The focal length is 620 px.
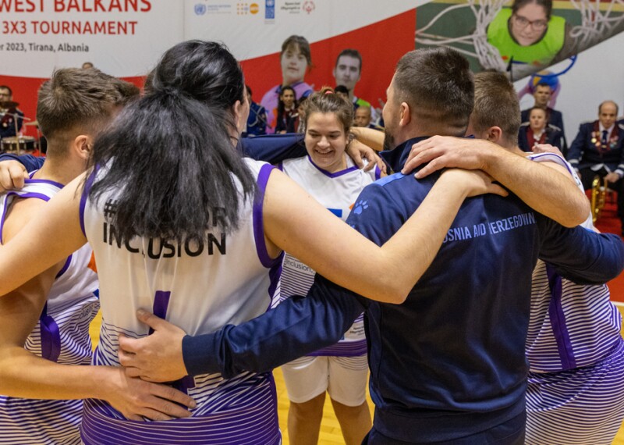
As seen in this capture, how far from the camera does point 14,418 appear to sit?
1708 millimetres

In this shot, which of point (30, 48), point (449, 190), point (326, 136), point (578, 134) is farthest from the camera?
point (30, 48)

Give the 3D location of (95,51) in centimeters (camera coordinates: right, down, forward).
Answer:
(-399, -314, 1148)

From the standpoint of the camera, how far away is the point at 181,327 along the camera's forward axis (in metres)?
1.34

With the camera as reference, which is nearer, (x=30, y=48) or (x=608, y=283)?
(x=608, y=283)

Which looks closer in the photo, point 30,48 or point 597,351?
point 597,351

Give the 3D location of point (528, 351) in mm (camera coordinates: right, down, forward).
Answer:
(741, 442, 2133)

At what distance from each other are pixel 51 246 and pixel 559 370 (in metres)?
1.66

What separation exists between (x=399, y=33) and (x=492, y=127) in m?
8.32

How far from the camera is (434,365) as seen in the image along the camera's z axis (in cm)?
152

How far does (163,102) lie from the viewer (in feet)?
4.24

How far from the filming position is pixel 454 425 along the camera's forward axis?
4.99 ft

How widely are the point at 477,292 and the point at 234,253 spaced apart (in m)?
0.61

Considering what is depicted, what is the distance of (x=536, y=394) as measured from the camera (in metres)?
2.16

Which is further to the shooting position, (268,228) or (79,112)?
(79,112)

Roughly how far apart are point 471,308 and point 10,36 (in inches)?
504

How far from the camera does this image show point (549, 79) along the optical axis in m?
9.33

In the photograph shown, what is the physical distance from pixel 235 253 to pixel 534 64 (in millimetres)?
9208

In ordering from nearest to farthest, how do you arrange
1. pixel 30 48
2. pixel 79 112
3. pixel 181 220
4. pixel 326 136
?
pixel 181 220 → pixel 79 112 → pixel 326 136 → pixel 30 48

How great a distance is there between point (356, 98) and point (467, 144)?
892 cm

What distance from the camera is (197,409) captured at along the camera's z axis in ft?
4.41

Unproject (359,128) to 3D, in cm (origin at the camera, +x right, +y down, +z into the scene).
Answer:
(27, -53, 354)

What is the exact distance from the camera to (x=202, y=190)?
1229 mm
